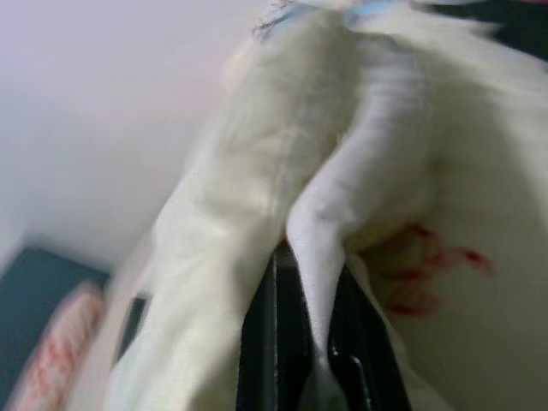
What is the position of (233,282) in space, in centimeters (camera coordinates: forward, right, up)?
(8.7, -1.0, -2.1)

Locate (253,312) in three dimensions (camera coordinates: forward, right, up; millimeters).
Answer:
(70, -4, -23)

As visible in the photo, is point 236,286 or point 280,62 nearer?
point 236,286

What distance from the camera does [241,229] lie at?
0.325 feet

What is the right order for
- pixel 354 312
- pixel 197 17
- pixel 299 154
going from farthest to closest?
1. pixel 197 17
2. pixel 299 154
3. pixel 354 312

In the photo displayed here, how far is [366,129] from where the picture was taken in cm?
11.3

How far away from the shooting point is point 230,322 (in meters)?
0.081

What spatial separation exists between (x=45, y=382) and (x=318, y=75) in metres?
1.182

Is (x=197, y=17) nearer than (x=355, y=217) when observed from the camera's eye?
No

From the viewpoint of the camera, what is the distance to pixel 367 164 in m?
0.099

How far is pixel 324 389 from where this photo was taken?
63mm

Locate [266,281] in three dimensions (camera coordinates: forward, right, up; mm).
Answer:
(75, -2, -18)

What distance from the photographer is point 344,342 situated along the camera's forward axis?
0.212ft

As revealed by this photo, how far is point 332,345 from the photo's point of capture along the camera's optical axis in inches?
2.56

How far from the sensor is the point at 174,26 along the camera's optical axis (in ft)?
2.727

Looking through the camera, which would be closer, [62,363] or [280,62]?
[280,62]

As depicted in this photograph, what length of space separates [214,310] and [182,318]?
1.7 centimetres

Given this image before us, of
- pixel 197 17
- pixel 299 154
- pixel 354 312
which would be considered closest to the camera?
pixel 354 312

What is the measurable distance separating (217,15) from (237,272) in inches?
33.75

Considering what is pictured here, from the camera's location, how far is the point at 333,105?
130 millimetres

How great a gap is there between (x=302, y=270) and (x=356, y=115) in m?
0.073

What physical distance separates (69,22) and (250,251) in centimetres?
101.9
